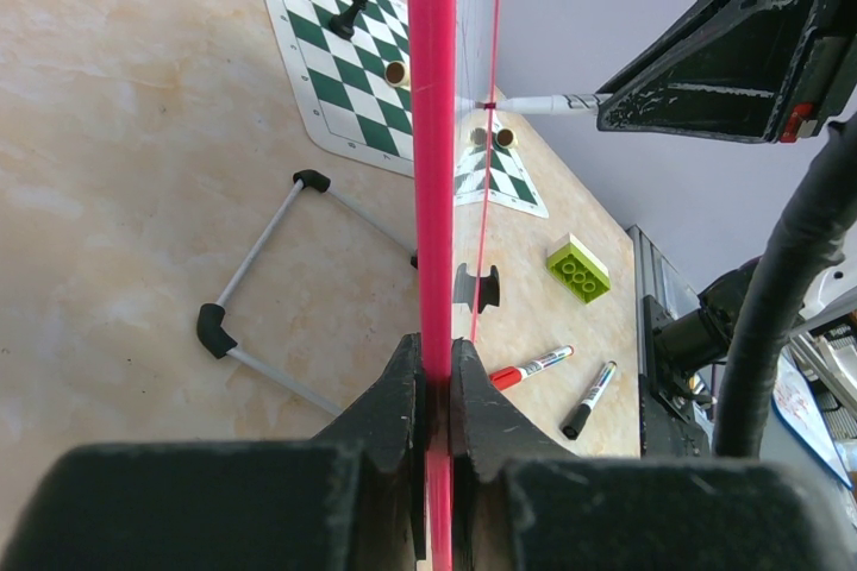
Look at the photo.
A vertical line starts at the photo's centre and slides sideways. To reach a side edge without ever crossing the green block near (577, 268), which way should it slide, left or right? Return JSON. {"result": "left"}
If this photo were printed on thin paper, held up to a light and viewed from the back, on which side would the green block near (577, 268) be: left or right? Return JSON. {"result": "left"}
